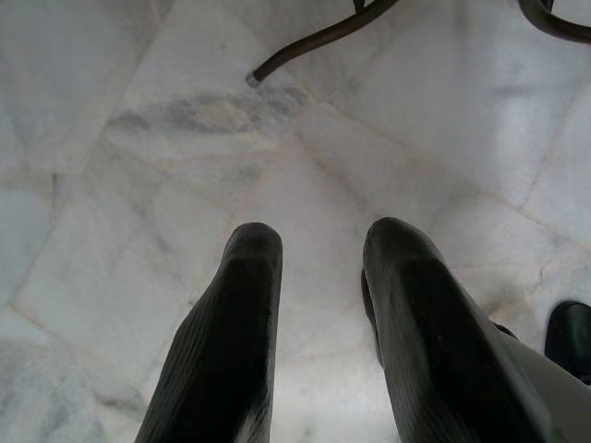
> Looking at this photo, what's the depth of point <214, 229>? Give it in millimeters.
686 mm.
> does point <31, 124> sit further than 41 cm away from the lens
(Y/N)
Y.
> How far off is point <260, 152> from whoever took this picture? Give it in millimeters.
681 mm.
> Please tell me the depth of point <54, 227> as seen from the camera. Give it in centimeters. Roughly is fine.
73 cm.
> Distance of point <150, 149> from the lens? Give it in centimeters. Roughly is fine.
71 cm.
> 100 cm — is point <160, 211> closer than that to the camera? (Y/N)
Y.
